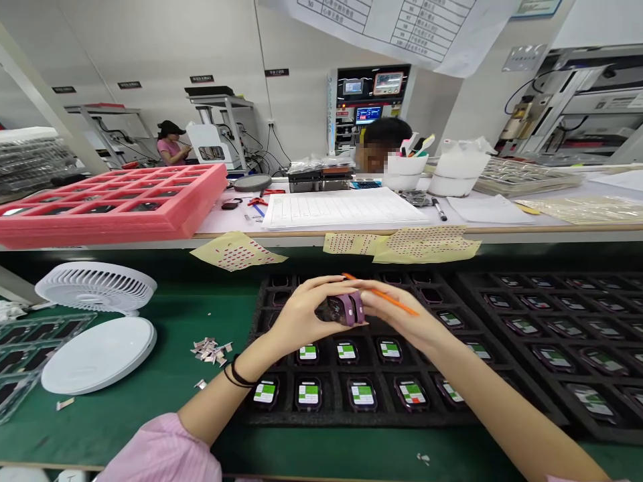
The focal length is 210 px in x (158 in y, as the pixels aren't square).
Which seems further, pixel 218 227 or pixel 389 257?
pixel 389 257

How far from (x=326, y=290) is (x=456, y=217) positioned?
320 mm

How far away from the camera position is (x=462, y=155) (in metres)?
0.467

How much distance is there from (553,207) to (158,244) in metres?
0.780

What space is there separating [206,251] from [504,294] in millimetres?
651

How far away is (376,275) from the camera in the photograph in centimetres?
55.6

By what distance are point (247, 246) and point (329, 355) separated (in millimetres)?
292

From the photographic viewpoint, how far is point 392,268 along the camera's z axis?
58.8 cm

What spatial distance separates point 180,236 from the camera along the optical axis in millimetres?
341

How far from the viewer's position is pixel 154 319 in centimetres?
44.7

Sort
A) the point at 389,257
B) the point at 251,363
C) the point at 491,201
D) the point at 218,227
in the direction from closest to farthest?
the point at 251,363 < the point at 218,227 < the point at 389,257 < the point at 491,201

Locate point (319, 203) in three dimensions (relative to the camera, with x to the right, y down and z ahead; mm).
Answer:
(-6, -112, 477)

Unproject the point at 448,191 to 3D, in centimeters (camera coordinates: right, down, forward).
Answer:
(28.2, -14.6, 51.0)

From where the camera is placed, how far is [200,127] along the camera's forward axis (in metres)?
1.921

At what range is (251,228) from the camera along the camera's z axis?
387 millimetres

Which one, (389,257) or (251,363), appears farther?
(389,257)

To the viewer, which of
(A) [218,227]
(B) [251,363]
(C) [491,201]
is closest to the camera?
(B) [251,363]

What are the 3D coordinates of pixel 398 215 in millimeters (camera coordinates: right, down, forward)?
(143, -63, 418)

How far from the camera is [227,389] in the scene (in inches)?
9.23

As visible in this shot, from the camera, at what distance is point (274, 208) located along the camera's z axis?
0.448 m

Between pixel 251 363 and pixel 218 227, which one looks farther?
pixel 218 227

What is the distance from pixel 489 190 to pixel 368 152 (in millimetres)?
608

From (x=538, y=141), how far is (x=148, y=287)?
187.6 centimetres
